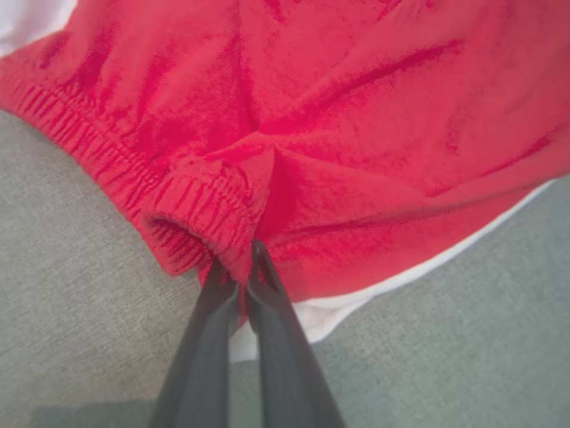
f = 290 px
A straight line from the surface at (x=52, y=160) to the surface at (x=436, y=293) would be 17.7 cm long.
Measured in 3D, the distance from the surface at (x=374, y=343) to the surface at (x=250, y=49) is 13.5 cm.
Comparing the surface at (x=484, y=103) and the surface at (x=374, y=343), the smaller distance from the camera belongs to the surface at (x=374, y=343).
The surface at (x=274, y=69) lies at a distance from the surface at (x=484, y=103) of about 10.0 cm.
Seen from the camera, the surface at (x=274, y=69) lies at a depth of 12.9 cm.
